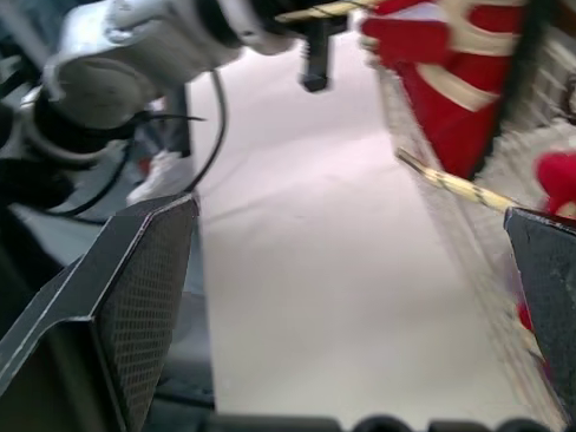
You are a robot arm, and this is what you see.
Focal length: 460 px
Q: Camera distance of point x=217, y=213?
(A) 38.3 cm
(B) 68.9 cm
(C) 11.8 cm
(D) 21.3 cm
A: (A) 38.3 cm
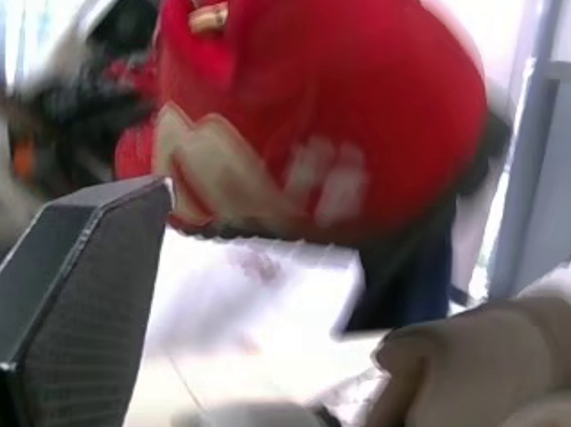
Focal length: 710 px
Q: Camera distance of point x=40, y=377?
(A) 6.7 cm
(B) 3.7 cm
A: (A) 6.7 cm
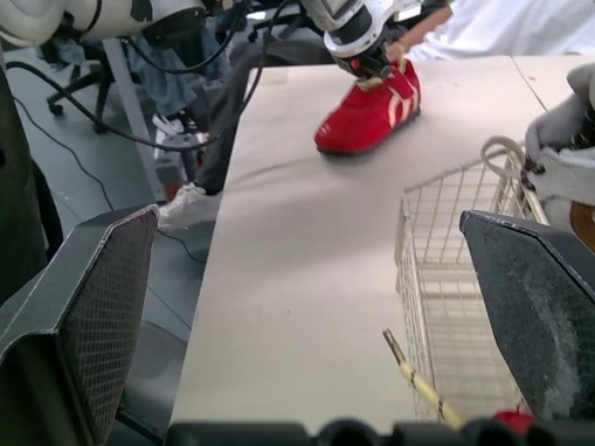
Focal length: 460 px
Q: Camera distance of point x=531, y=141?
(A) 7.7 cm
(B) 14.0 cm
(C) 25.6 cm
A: (C) 25.6 cm
